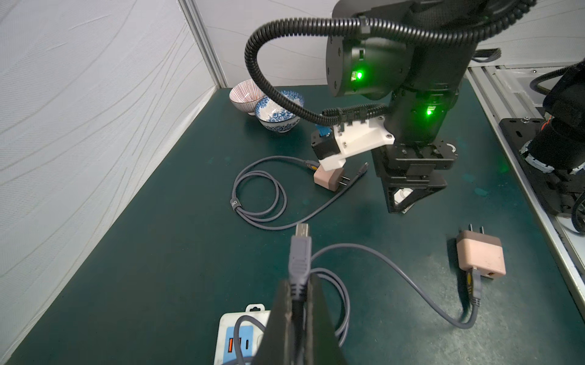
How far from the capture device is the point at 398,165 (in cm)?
21.6

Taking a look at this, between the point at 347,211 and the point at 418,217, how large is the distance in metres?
0.107

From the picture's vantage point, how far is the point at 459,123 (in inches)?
16.68

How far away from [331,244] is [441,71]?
0.245 meters

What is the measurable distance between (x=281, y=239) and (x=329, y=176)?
0.131 metres

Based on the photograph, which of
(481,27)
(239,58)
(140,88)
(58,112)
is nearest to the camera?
(481,27)

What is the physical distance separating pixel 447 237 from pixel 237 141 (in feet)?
1.488

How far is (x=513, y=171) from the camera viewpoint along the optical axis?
343 mm

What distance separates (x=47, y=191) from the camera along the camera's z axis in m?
0.343

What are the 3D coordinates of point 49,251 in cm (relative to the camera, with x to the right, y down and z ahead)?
(-41.0, 12.2, 35.0)

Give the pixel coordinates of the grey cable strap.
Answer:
[233, 203]

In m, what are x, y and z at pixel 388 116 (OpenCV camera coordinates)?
(0.105, -0.060, 0.216)

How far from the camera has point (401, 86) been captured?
0.594ft

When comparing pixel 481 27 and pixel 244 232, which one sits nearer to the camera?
pixel 481 27

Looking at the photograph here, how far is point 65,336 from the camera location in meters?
0.306

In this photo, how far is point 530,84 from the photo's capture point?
454mm

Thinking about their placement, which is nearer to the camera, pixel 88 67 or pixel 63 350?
pixel 63 350

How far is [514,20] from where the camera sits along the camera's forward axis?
0.137m
